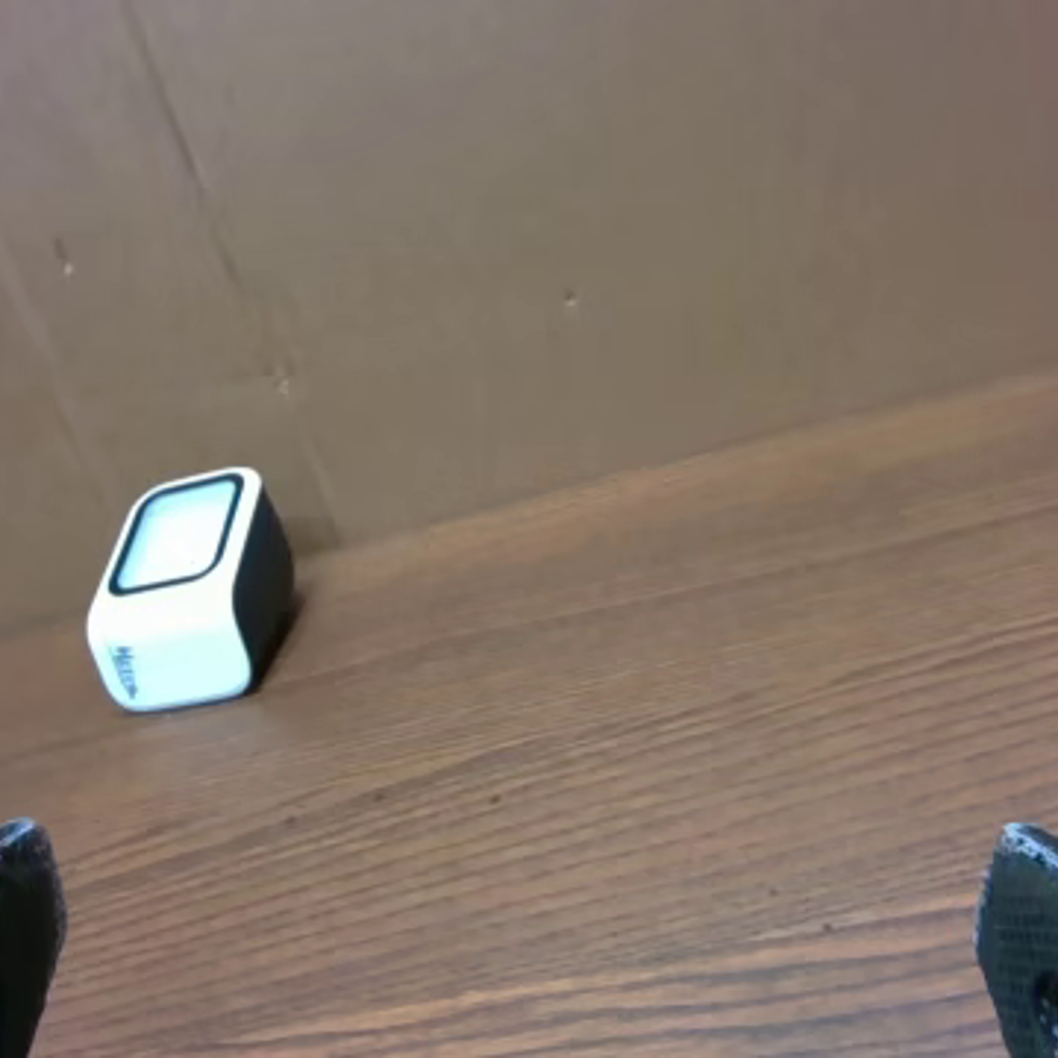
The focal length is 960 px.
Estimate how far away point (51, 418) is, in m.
0.633
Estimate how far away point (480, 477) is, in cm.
64.3
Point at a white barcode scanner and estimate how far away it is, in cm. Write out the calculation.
Pixel: (192, 603)
Opposite edges: (88, 616), (291, 568)
Apparent span = √((291 - 88)² + (616 - 568)²) = 209 px
Physical span ≈ 11.5 cm
Depth = focal length × physical span / apparent span = 960 × 11.5 / 209 = 52.8 cm
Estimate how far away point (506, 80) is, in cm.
53.9
